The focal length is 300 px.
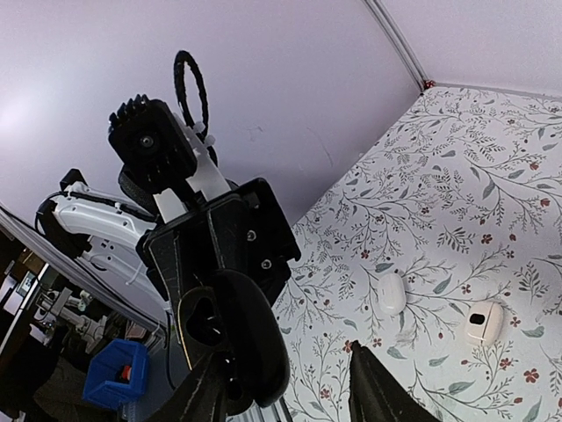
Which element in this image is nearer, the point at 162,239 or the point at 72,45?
the point at 162,239

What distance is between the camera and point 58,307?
2.296 feet

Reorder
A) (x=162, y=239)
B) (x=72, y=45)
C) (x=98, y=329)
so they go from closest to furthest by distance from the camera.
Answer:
(x=162, y=239)
(x=72, y=45)
(x=98, y=329)

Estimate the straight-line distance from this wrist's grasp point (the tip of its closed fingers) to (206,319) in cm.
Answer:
3.6

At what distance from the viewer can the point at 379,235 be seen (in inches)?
19.63

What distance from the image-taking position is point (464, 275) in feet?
1.12

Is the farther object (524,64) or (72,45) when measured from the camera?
(72,45)

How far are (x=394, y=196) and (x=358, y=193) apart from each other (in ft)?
0.31

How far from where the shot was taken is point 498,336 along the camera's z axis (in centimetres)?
26.0

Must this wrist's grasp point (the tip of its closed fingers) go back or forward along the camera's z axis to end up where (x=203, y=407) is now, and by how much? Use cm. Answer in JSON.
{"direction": "back", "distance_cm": 3.2}

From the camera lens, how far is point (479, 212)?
38.2 cm

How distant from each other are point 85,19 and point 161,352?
0.84 m

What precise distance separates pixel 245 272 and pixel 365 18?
0.76 metres

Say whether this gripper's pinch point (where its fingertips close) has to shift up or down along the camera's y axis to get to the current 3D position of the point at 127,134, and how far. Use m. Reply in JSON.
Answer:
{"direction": "up", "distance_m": 0.091}

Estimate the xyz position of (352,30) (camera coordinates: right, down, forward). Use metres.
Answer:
(0.175, -0.446, 0.644)

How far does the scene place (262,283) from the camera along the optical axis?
17.9 cm

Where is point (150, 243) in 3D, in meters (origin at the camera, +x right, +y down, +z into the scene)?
(-0.080, 0.020, 0.169)

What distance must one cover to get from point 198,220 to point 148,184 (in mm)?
37

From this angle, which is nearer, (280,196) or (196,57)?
(196,57)

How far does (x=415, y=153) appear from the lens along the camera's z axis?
56.6 centimetres

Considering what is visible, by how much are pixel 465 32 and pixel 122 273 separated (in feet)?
2.64

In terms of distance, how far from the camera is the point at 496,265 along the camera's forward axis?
31.5cm

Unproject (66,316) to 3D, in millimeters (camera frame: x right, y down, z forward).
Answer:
(-985, 486, 1061)

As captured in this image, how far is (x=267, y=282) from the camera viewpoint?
0.18 m

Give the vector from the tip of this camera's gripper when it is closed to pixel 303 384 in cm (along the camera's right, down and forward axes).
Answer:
(3.0, 21.1, 30.5)

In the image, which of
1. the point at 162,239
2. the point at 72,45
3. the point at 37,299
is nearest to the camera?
the point at 162,239

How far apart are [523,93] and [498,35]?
12.6cm
